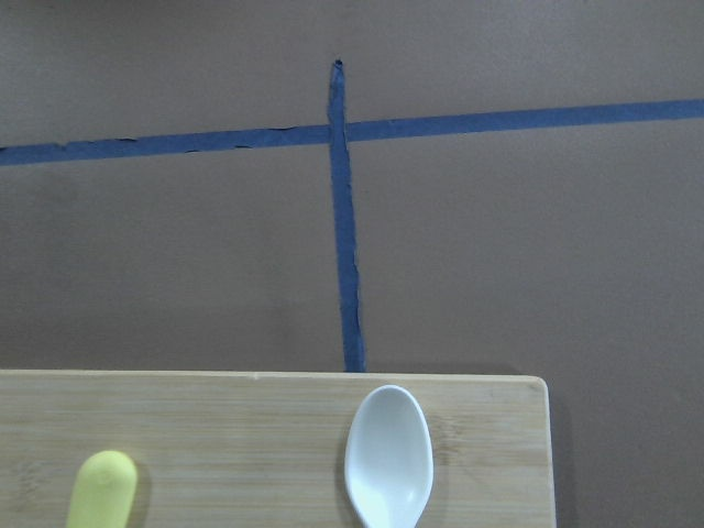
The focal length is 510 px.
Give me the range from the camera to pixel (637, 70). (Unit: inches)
Somewhere near 10.1 in.
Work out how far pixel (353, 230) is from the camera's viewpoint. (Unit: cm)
About 23.9 cm from the camera.
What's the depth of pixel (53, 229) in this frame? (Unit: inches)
Roughly 9.4 in from the viewpoint.
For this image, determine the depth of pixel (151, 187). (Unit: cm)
About 24.4 cm.
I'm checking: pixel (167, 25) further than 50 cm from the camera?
No
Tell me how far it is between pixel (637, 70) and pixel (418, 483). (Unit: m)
roughly 0.225 m
